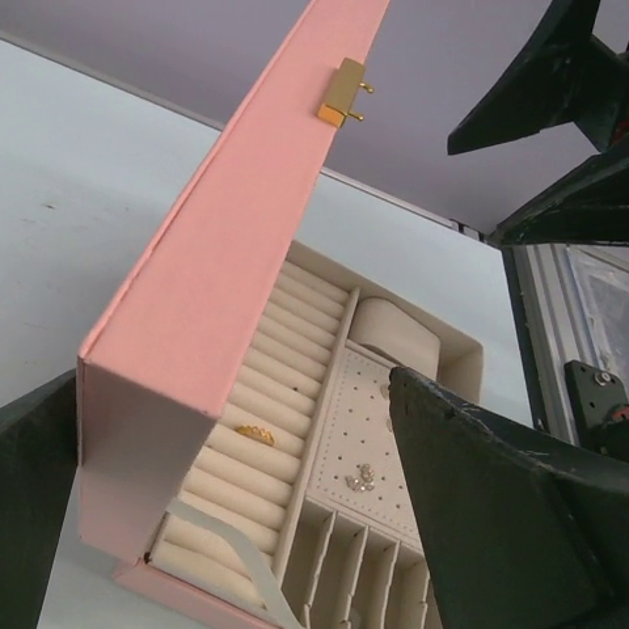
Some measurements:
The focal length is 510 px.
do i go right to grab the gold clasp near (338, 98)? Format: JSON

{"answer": true}

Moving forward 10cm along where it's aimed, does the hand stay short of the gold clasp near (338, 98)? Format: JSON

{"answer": false}

